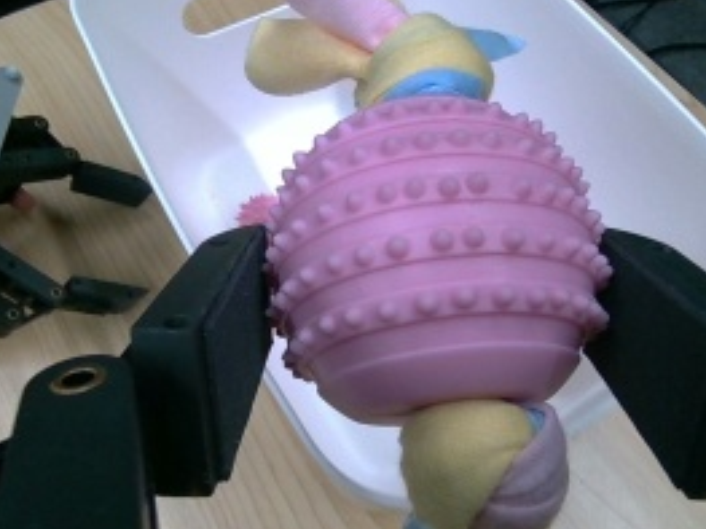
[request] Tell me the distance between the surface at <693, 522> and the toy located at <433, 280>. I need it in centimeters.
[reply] 29.5 centimetres
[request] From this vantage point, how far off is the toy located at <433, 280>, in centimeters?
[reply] 7.6 centimetres
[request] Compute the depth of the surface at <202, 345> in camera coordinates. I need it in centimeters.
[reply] 7.1 centimetres
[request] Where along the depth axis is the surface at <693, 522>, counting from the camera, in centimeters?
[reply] 28.7 centimetres
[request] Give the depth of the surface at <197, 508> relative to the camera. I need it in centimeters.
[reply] 29.1 centimetres
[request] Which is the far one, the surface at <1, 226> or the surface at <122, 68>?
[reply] the surface at <1, 226>
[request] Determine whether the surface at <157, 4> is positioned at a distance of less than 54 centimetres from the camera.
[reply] yes
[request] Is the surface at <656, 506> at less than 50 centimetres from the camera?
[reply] yes
